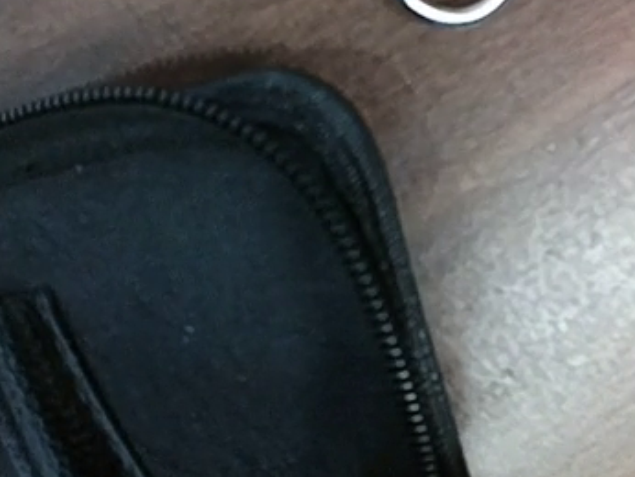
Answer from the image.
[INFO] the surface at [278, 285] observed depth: 3.8 inches
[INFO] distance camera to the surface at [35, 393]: 4.1 inches
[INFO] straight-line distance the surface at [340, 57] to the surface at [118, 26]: 1.5 inches
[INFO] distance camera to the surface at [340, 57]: 3.7 inches
